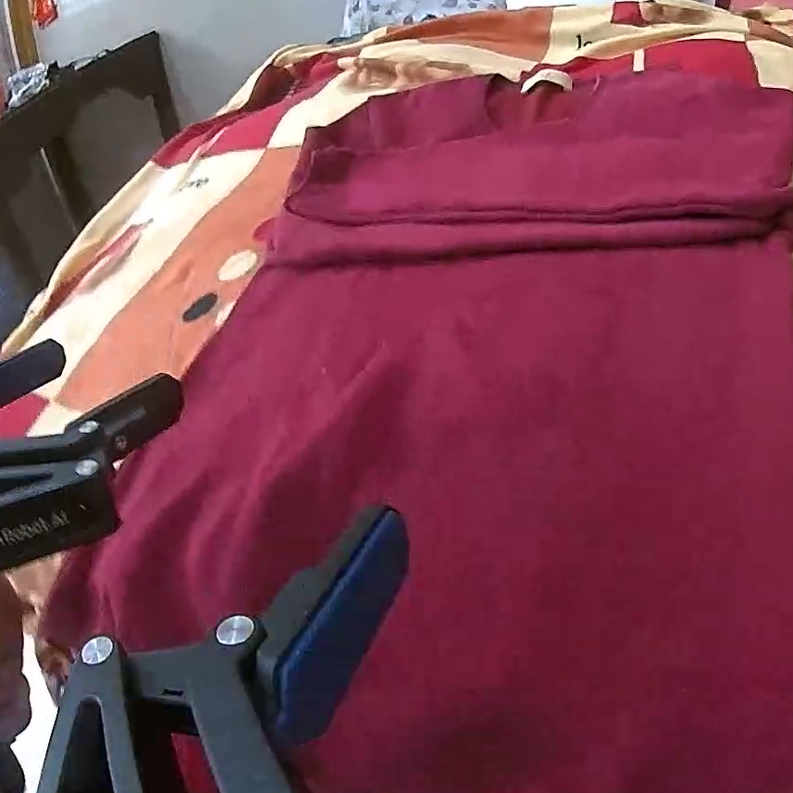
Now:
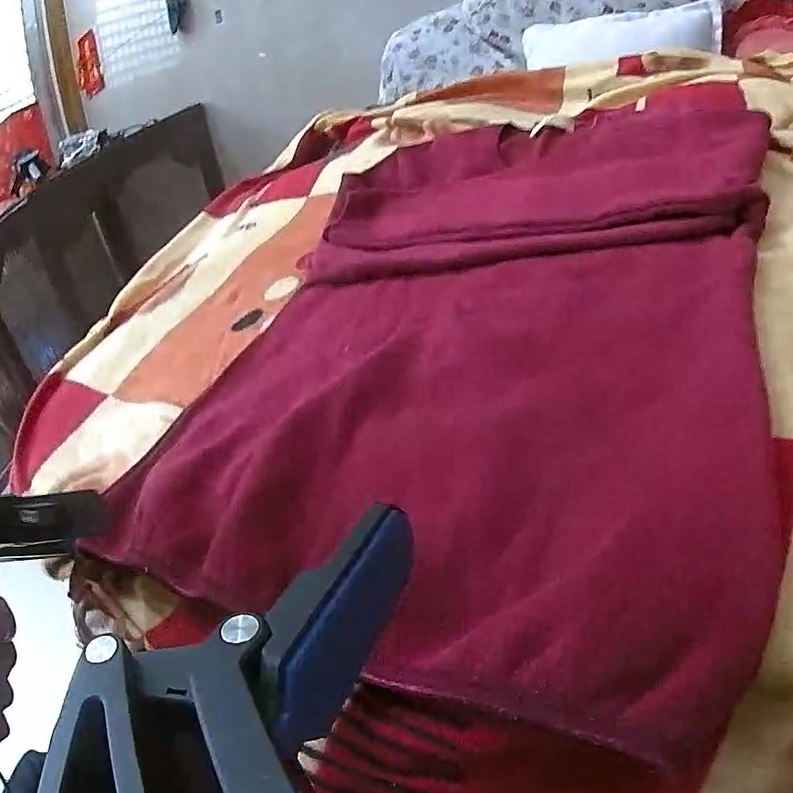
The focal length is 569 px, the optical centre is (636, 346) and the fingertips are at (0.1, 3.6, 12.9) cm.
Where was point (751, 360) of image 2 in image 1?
out of view
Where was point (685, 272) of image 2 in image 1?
[718, 289]
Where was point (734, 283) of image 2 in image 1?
[777, 309]
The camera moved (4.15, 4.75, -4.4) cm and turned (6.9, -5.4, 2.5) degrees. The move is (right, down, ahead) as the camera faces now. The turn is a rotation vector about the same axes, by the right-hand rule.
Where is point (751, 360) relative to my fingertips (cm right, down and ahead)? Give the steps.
Match in image 1: out of view, so can't triangulate
Estimated depth ~ 24.9 cm
Right of the camera = (x - centre x) * depth / focal length = (751 - 636) * 24.9 / 569 = 5.0 cm
Down from the camera = (y - centre y) * depth / focal length = (360 - 346) * 24.9 / 569 = 0.6 cm
Offset = (right, down, depth) - fingertips = (5.0, 0.6, 24.9) - (0.1, 3.6, 12.9) = (4.9, -3.0, 12.0) cm
Would the fingertips close on that exact spot? no
